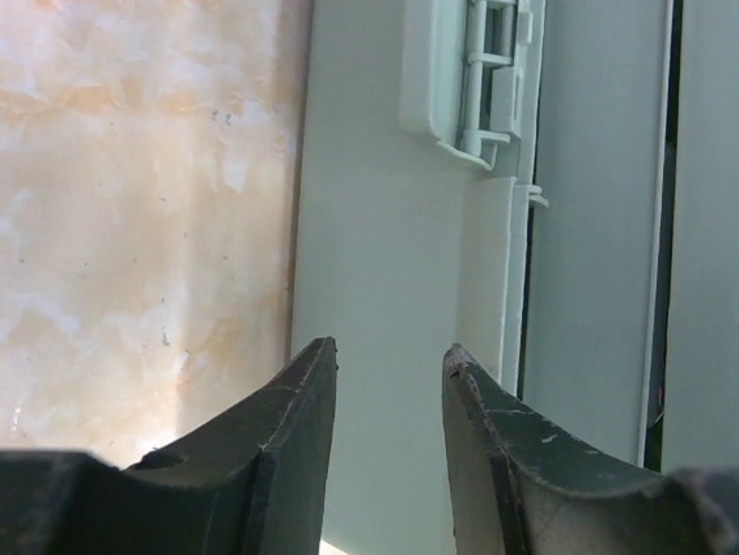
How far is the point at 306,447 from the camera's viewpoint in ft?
0.31

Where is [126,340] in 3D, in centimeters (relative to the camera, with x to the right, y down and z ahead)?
(-8.2, 2.1, 19.2)

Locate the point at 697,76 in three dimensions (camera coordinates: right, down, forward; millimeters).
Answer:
(116, -71, 196)

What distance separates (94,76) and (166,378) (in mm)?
104

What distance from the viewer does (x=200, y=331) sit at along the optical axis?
0.22m

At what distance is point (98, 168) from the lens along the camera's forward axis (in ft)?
0.59

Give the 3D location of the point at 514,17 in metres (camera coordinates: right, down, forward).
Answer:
(0.047, -0.084, 0.183)

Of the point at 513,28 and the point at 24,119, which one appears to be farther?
the point at 513,28

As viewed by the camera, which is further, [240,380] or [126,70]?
[240,380]

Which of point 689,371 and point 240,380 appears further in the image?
point 240,380

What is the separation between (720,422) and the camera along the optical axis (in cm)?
17.9

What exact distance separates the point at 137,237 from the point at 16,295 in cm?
4.3

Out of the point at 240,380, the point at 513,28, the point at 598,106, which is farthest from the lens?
the point at 240,380

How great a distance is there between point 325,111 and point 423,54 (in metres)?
0.10

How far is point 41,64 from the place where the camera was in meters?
0.16

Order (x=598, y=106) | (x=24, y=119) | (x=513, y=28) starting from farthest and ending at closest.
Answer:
(x=598, y=106) > (x=513, y=28) > (x=24, y=119)

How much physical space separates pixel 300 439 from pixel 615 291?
14.6 centimetres

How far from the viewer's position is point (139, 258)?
19.4 cm

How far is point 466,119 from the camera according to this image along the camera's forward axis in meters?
0.18

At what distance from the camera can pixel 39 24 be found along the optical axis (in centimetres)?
16.2

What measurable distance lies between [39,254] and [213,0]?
115 millimetres

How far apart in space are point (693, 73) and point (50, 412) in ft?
0.79

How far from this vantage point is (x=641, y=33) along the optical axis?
0.20 meters
